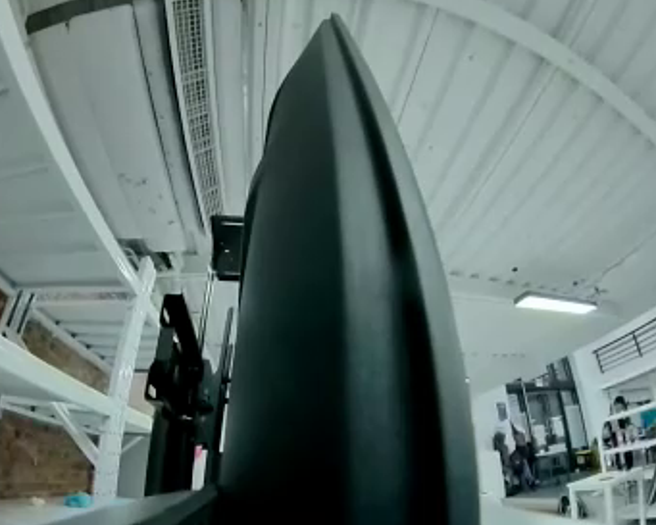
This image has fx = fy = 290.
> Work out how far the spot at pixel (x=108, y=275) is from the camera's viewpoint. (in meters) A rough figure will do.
About 0.84 meters.
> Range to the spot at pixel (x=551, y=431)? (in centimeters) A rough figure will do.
It's about 514 centimeters away.
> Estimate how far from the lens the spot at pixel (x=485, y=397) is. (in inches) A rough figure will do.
225 inches, roughly.
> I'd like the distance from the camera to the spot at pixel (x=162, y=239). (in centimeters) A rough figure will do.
Around 168 centimeters.
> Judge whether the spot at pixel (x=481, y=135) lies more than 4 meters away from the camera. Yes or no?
no
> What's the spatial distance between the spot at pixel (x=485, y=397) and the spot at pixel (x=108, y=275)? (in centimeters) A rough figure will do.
Approximately 717 centimeters.
